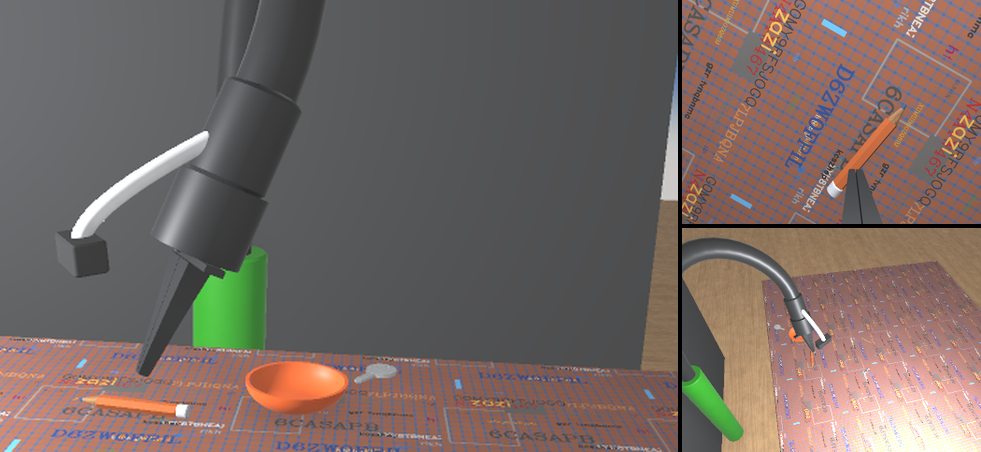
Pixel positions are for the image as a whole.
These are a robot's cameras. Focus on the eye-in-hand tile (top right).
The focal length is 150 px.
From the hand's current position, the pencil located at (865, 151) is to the right.
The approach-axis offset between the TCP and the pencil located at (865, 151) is 2.4 centimeters.
